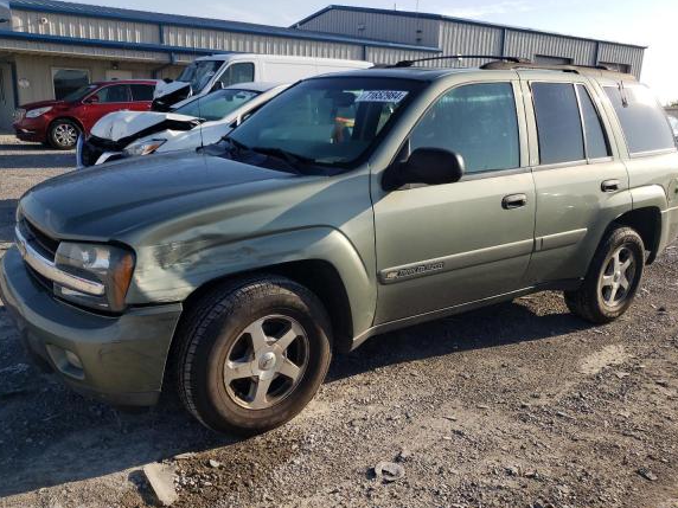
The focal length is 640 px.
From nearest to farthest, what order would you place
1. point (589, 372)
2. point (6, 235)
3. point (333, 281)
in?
point (333, 281) < point (589, 372) < point (6, 235)

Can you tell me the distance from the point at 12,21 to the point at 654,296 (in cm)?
2306

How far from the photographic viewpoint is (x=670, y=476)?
3011 mm

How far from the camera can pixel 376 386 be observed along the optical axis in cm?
381

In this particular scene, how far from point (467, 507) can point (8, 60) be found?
2426 cm

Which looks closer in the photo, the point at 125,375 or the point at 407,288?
the point at 125,375

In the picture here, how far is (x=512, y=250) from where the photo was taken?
400cm

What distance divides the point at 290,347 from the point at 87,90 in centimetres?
1526

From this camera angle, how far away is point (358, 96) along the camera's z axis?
3966 millimetres

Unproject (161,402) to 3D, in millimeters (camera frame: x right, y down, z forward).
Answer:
(-984, 823, 3544)

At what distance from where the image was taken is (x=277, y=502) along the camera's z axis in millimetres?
2730

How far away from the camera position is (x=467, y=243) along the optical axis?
3751 mm

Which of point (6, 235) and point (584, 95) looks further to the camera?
point (6, 235)

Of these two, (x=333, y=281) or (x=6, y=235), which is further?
(x=6, y=235)

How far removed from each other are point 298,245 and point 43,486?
5.07ft

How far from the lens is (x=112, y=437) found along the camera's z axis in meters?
3.18

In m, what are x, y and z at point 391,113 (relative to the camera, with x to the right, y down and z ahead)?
(0.30, -0.81, 3.66)

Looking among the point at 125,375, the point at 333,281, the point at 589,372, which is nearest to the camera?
the point at 125,375

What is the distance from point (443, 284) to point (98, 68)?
22.5 meters

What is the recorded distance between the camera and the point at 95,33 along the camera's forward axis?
23045 mm

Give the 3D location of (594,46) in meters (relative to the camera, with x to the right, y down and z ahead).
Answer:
(14.52, -11.78, 36.04)

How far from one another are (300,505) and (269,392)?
2.23 ft

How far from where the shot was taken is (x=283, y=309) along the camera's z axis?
3104 millimetres
